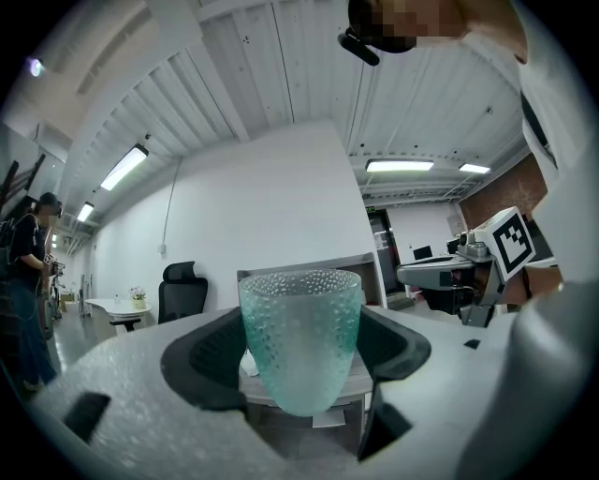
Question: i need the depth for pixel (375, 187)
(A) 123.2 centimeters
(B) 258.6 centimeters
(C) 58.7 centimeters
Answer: (B) 258.6 centimeters

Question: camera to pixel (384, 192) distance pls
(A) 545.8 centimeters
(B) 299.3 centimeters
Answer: (B) 299.3 centimeters

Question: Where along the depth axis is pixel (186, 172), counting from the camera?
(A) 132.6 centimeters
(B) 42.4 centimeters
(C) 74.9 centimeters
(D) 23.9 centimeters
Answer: (A) 132.6 centimeters

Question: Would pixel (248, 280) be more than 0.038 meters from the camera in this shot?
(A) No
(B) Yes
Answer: (B) Yes

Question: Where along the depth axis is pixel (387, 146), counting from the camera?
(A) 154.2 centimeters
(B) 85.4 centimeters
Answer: (A) 154.2 centimeters

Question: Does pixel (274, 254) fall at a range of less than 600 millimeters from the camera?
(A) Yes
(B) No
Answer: (B) No

